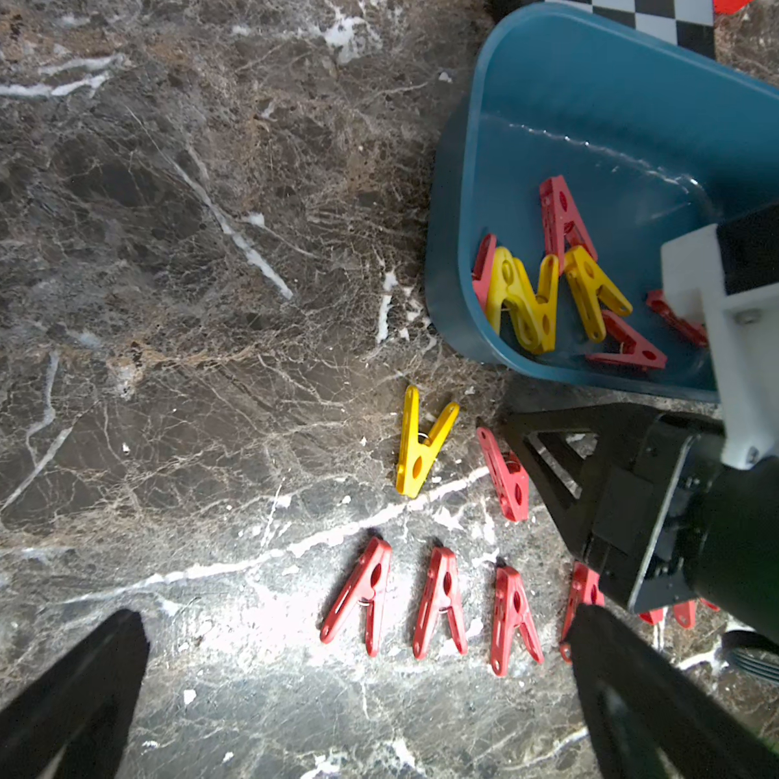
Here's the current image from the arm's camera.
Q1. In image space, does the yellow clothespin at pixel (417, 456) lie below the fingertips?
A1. No.

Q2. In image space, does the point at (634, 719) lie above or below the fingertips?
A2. Below.

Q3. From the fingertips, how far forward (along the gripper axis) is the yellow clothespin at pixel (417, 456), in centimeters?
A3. 13.3 cm.

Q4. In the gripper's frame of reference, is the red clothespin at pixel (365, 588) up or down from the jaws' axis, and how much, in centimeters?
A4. 10.8 cm down.

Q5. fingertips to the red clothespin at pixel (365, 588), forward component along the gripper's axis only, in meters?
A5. 0.096 m.

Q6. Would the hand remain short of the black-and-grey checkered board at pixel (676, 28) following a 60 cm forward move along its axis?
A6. No.

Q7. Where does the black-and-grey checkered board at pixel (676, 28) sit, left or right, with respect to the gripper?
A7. Right.

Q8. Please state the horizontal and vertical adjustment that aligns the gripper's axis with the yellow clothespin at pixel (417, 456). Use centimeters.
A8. 3.5 cm right; 5.5 cm down.

